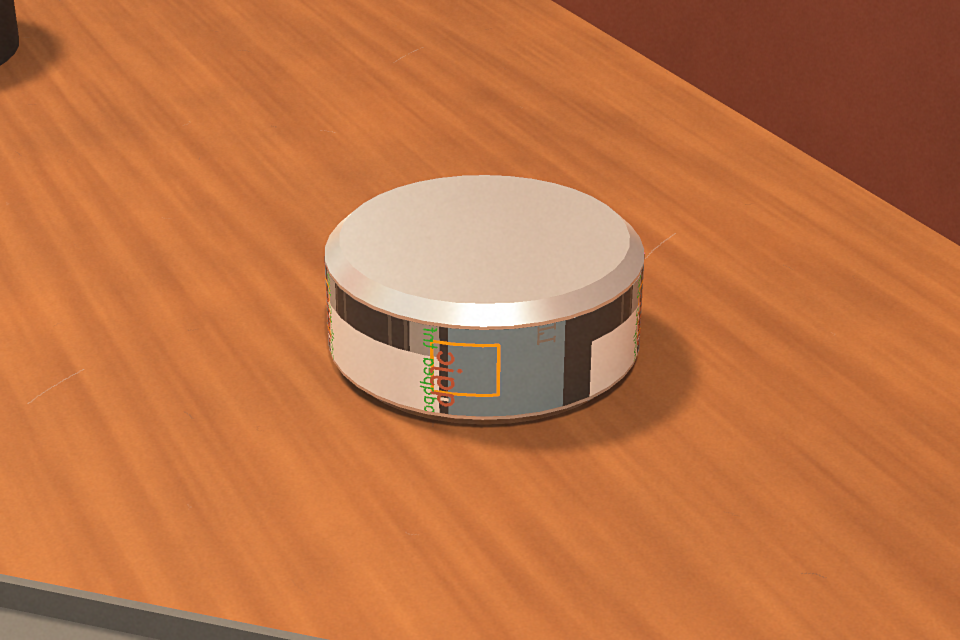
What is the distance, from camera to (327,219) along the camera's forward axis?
1.766 ft

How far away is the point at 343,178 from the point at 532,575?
0.222 m

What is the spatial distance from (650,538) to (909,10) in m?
0.215

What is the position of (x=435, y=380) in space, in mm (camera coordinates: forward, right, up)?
(424, -11, -15)

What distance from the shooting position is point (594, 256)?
1.440 feet

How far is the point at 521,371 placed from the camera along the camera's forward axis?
42.2 centimetres

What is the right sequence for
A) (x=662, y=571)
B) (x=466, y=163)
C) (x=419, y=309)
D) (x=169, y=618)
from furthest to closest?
(x=466, y=163)
(x=419, y=309)
(x=662, y=571)
(x=169, y=618)

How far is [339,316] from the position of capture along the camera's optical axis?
1.440 ft

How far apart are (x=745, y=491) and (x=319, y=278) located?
0.156 meters

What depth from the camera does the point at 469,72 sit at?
2.140 feet

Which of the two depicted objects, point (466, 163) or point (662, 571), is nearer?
point (662, 571)

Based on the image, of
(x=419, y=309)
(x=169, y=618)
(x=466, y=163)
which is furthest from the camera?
(x=466, y=163)

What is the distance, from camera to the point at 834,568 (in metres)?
0.381

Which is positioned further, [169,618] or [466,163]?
[466,163]

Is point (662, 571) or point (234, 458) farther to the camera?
point (234, 458)

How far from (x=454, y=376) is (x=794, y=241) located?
151 mm

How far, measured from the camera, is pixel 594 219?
0.458 metres

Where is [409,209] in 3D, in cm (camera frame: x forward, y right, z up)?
(46.3, -1.9, 3.0)

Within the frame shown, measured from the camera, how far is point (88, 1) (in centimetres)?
72.5

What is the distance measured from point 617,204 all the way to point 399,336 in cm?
14.8

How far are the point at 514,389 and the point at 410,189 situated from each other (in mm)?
79

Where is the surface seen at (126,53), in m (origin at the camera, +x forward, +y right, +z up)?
(0.669, -0.139, 0.105)

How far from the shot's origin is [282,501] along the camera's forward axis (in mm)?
403
